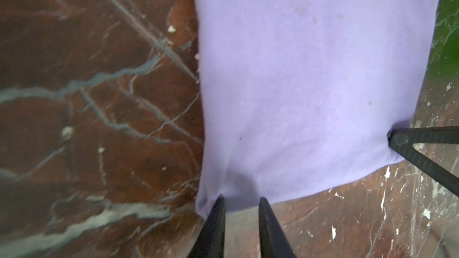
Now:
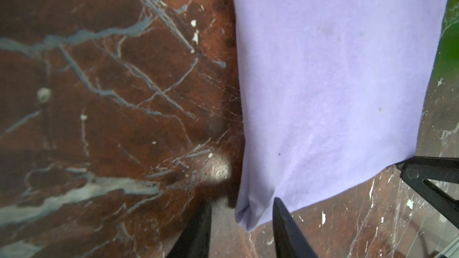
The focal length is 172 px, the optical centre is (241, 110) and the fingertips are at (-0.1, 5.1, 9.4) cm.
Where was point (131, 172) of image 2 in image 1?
[144, 197]
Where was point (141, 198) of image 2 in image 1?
[154, 222]
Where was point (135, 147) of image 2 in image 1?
[146, 174]
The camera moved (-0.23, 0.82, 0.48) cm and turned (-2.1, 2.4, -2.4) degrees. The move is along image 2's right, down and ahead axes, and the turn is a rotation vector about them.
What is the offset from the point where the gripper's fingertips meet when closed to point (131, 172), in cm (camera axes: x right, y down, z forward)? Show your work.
In image 1: (144, 197)
Lens distortion: small, but non-square pixels can throw off triangulation
Depth by eye ≈ 7.8 cm
Right of the camera ≈ -5.0 cm
Down from the camera ≈ 2.6 cm
From the fingertips = (right, down, depth) − fingertips = (-5.0, 2.6, 7.8) − (-0.1, 5.1, 9.4) = (-4.9, -2.5, -1.6) cm
Between the fingers? no
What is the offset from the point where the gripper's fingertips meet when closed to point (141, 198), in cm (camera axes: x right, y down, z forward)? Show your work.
In image 1: (154, 222)
Lens distortion: small, but non-square pixels can throw off triangulation
Depth by eye ≈ 8.1 cm
Right of the camera ≈ -4.7 cm
Down from the camera ≈ 3.9 cm
From the fingertips = (right, down, depth) − fingertips = (-4.7, 3.9, 8.1) − (-0.1, 5.1, 9.4) = (-4.6, -1.2, -1.3) cm
Between the fingers? maybe
